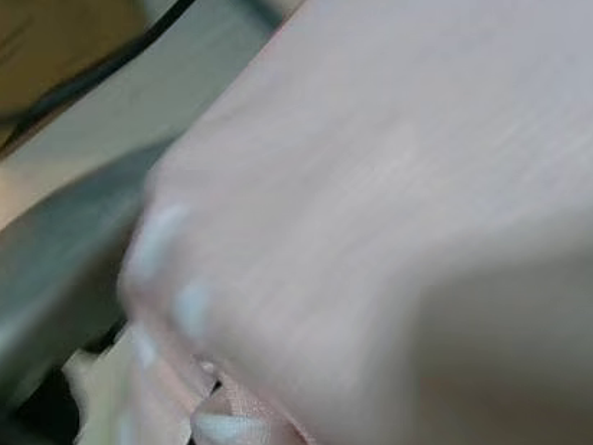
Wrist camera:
* **the spot at (422, 360) compared to the spot at (53, 264), nearer:** The spot at (422, 360).
* **the spot at (58, 200) camera depth:** 0.36 m.
* **sensor-to-spot at (461, 304) distance:** 0.08 m.
* **the spot at (452, 295) distance from lens:** 0.08 m.
* **Euclidean the spot at (452, 295)–the spot at (58, 200):** 0.33 m.
* **dist the spot at (454, 318) to the spot at (53, 264):** 0.30 m.
* **the spot at (454, 318) depth value:** 0.07 m.
